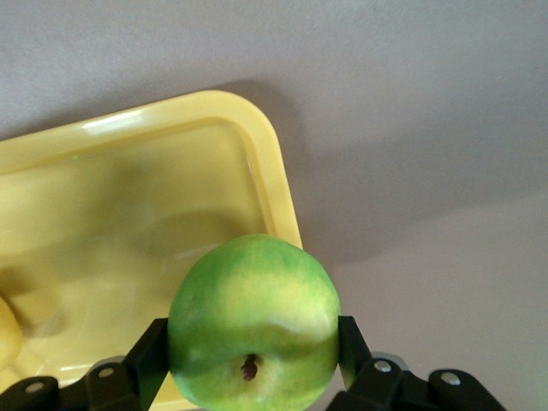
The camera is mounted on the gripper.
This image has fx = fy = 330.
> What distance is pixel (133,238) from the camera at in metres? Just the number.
0.230
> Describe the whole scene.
A green apple sits between two black gripper fingers near the bottom of the view. To the left is a shiny yellow tray with a rounded corner, and part of a yellow object is visible at the left edge. The surface around them is plain and grey, with soft shadows across it.
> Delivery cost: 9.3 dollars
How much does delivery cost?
Delivery costs 9.3 dollars.
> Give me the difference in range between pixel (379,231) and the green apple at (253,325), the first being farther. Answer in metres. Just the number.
0.120
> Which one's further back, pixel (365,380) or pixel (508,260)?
pixel (508,260)
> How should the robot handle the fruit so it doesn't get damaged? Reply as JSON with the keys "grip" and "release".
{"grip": "Hold it around the sides with light, even pressure so it doesn't bruise or slip.", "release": "Lower it gently until it is supported, then open the fingers slowly so it doesn't roll."}
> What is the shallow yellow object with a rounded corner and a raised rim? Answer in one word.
Tray
